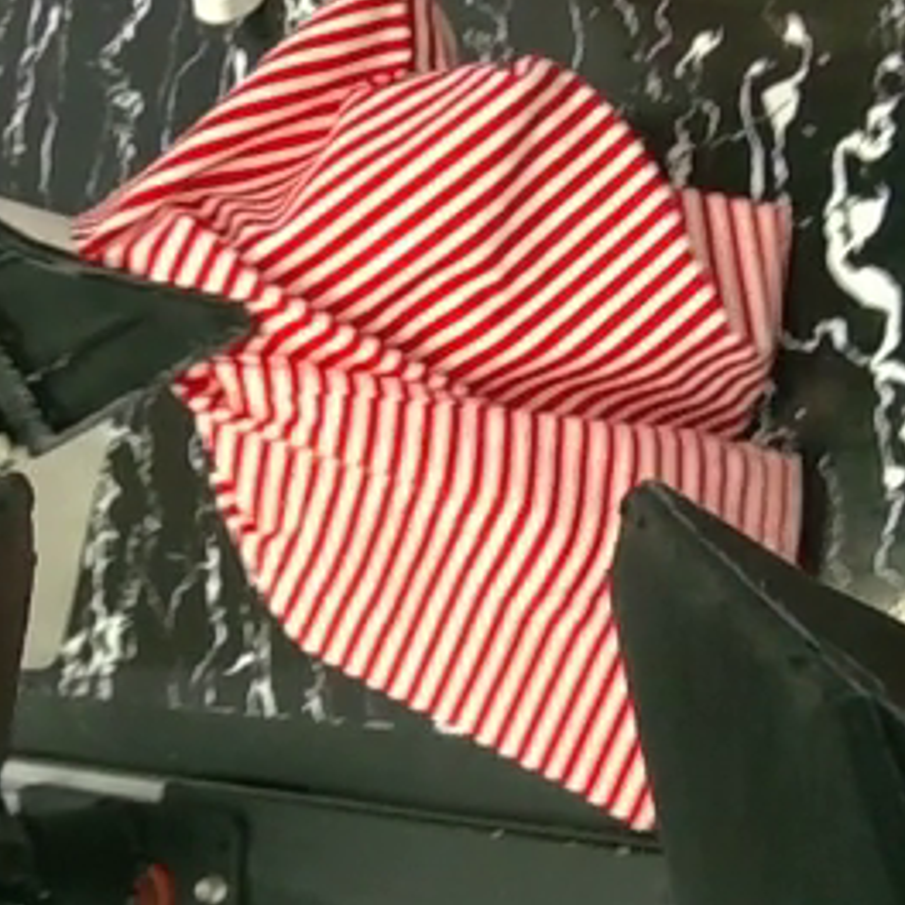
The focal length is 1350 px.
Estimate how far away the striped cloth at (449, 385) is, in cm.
47.2
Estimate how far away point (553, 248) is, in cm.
46.3
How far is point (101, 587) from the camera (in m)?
0.80
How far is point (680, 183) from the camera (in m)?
0.56
